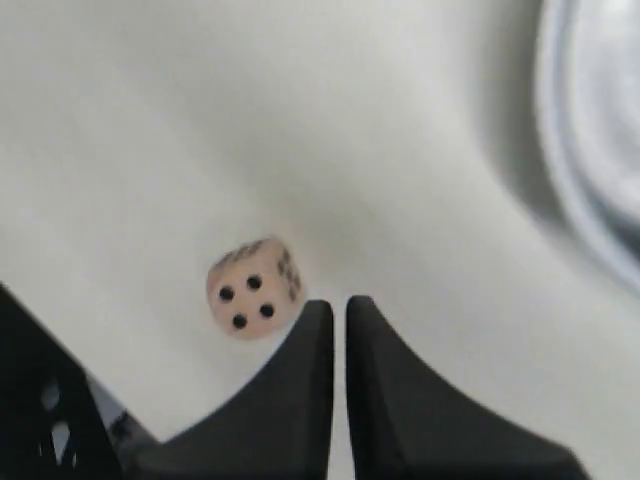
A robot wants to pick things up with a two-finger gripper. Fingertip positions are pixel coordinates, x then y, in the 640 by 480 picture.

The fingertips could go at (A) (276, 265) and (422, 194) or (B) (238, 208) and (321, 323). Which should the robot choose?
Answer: B

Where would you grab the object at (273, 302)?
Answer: [[202, 302], [318, 257]]

